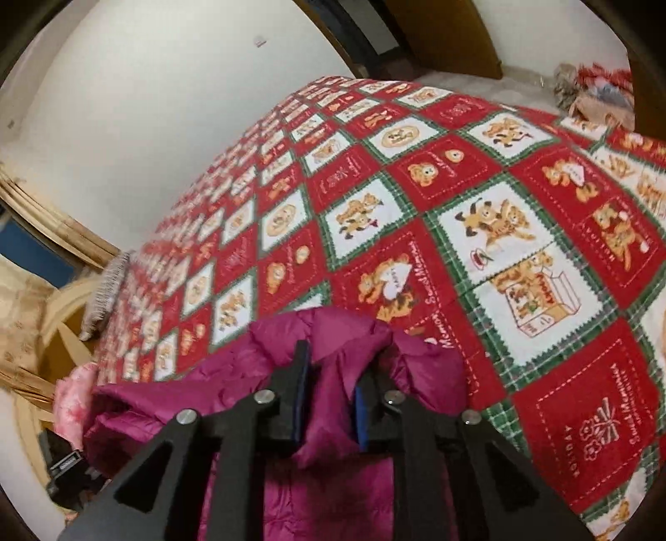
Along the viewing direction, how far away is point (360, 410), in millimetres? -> 76
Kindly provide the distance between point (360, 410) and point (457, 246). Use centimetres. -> 12.1
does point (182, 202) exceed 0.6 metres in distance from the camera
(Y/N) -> Y
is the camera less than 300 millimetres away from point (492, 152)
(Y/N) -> Y
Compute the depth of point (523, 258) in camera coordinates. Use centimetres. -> 11.6
